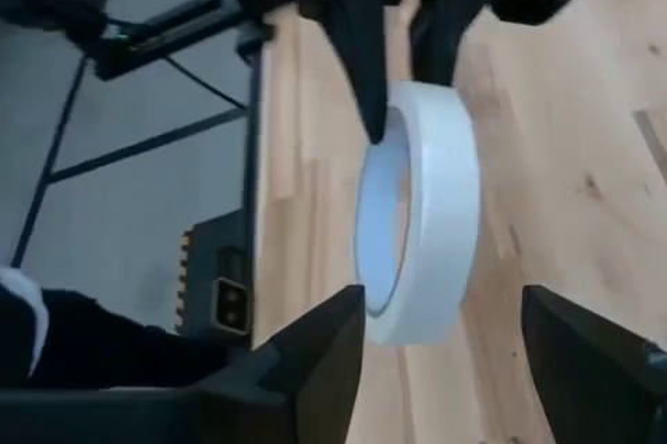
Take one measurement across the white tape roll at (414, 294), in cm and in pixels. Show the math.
Real span: about 8.9 cm
Edge pixels: (409, 342), (426, 85)
Apparent span = sqrt((426 - 409)^2 + (342 - 85)^2) = 258 px
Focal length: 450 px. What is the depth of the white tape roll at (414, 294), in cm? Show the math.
Distance = focal length * real span / apparent span = 450 * 8.9 / 258 = 15.5 cm
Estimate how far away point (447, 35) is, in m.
0.184
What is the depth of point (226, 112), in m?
1.896
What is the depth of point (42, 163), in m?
2.208
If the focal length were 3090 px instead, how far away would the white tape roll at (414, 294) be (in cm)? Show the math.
Distance = focal length * real span / apparent span = 3090 * 8.9 / 258 = 106.6 cm
